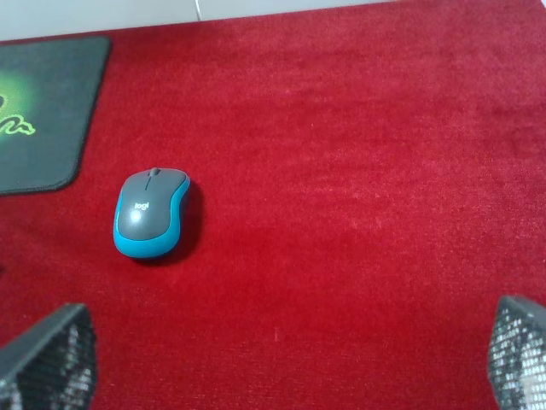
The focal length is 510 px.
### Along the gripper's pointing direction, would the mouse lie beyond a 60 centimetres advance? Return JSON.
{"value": false}

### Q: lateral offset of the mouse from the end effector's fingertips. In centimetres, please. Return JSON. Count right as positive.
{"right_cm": -10.2}

